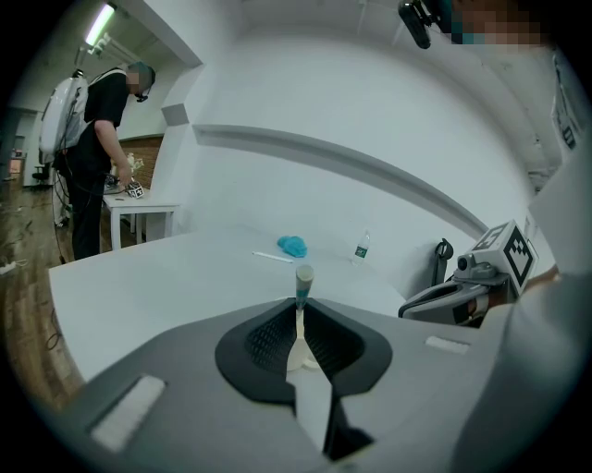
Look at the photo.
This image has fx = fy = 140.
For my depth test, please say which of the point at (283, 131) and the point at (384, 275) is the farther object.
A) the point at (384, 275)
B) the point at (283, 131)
A)
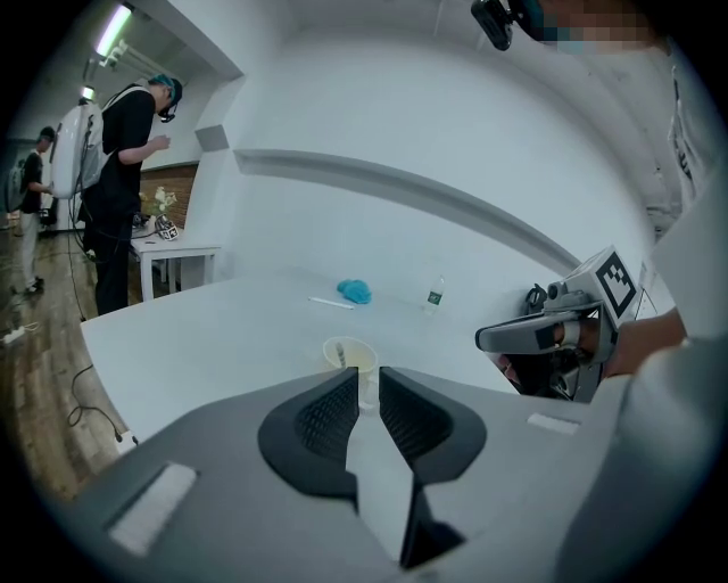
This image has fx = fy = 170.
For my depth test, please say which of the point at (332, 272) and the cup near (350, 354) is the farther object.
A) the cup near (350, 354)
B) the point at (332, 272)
B)
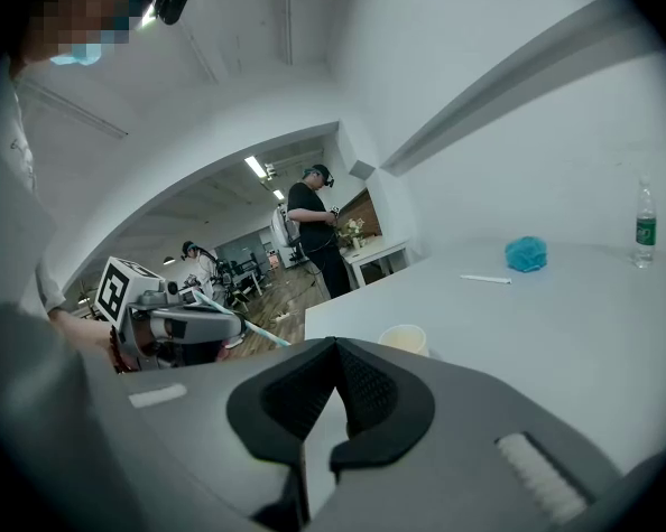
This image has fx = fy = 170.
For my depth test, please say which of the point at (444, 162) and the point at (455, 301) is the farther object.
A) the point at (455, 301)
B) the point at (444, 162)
B)
